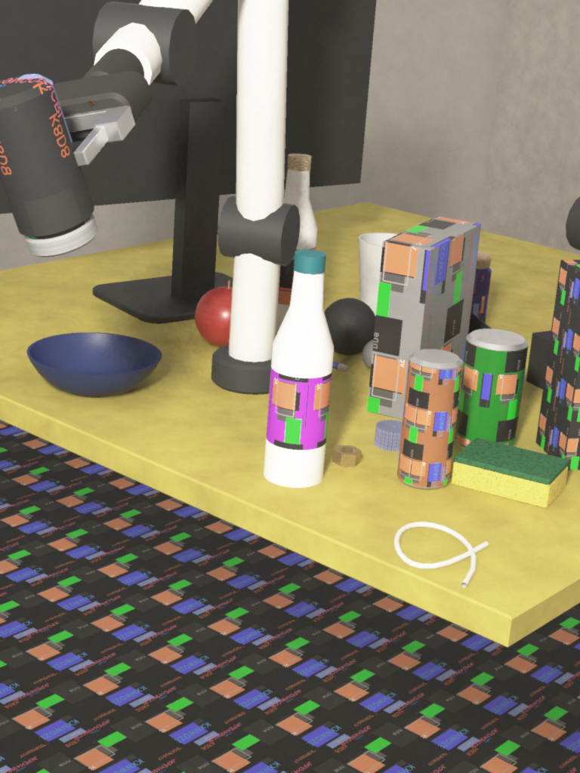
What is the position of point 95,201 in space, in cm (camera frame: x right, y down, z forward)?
(-25.3, -24.0, 188.3)

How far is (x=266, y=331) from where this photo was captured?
1.673 m

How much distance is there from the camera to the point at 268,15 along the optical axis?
151.6 cm

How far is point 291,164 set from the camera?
185.0cm

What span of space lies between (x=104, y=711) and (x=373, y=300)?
3.837 ft

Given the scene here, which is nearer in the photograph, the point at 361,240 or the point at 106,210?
the point at 361,240

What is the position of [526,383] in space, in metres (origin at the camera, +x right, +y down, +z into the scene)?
(0.291, -0.003, 1.783)

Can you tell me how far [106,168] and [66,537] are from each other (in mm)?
1707

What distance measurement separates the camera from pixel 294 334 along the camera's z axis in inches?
54.61

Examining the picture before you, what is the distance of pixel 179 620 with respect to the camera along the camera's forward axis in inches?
121.91

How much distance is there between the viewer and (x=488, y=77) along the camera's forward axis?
19.774 feet

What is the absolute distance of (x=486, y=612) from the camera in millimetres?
1224

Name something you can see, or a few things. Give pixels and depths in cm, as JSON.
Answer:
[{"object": "jar", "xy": [42, 169], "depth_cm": 108.2}, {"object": "ball", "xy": [350, 325], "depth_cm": 179.7}]

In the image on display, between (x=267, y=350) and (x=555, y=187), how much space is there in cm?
438.0

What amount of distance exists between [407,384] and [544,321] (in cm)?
67.2

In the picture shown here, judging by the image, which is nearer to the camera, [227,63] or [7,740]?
[227,63]

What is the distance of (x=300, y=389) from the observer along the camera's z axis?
4.582 ft

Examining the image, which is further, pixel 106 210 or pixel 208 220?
pixel 106 210
